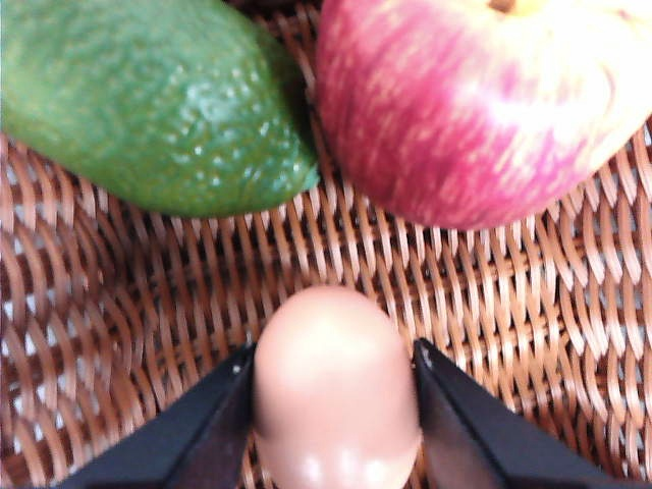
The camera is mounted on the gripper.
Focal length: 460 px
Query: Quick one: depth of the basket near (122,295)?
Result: 0.134 m
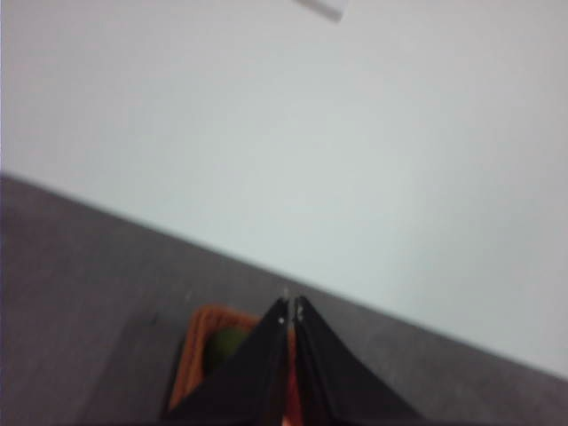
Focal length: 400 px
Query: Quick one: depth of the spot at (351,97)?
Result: 0.705 m
